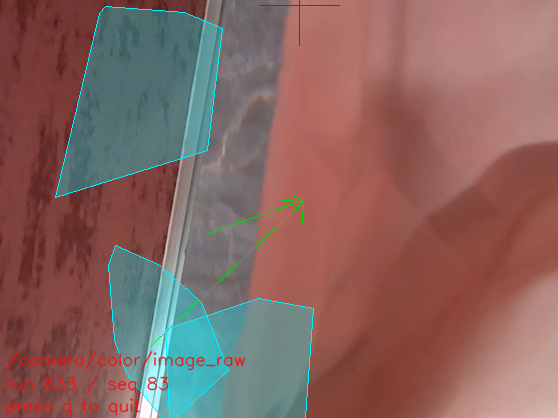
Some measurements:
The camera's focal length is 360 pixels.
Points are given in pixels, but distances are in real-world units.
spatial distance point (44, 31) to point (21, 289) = 4.6 in.
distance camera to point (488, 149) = 5.3 in.
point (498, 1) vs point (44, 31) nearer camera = Point (498, 1).
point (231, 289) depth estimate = 7.3 in.
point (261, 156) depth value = 7.2 in.
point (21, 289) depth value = 6.8 in.
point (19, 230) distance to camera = 6.6 in.
